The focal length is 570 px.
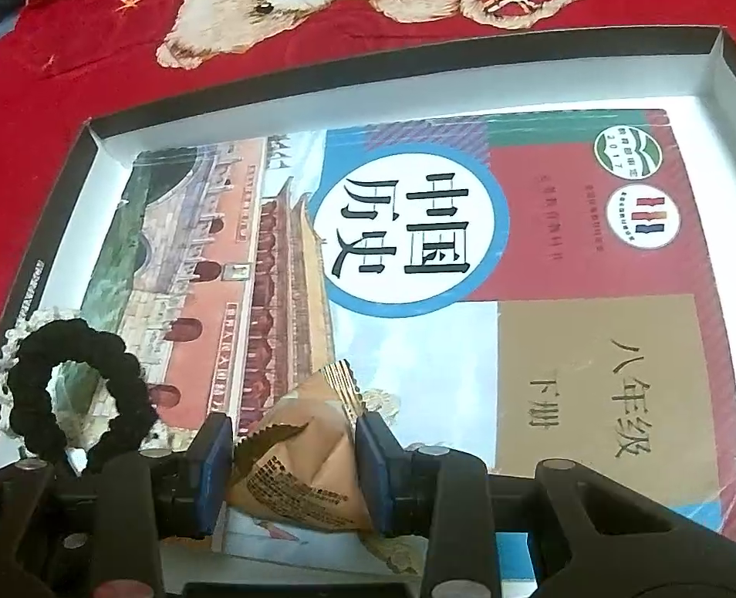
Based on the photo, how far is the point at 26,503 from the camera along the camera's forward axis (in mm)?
70

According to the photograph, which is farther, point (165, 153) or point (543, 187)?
point (165, 153)

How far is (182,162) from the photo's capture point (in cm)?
27.5

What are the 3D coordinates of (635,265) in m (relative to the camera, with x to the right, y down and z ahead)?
(0.099, -0.012, 0.196)

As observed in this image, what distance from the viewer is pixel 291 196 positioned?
247 mm

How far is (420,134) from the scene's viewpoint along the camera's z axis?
24.8 cm

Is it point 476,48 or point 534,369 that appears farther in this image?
point 476,48

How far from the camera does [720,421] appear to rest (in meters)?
0.16

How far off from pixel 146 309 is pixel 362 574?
5.64 inches

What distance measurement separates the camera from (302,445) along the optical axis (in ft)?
0.42

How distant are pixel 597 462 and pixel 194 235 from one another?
189 mm

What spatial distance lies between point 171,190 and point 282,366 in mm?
117

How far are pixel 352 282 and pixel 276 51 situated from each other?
17.6 cm

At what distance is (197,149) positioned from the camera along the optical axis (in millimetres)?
277

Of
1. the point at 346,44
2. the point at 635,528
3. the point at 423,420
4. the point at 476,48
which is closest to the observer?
the point at 635,528

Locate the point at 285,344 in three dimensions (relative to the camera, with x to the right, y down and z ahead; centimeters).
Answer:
(-3.1, 1.7, 21.1)

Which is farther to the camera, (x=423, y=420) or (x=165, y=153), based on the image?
(x=165, y=153)

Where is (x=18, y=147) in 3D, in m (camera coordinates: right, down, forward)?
(-0.230, -0.101, 0.322)

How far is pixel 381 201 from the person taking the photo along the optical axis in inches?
9.27

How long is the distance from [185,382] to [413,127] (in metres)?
0.15

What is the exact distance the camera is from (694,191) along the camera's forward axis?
0.673ft

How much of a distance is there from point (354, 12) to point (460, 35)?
73mm

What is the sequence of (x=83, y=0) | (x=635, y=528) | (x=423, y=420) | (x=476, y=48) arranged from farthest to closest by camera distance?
1. (x=83, y=0)
2. (x=476, y=48)
3. (x=423, y=420)
4. (x=635, y=528)
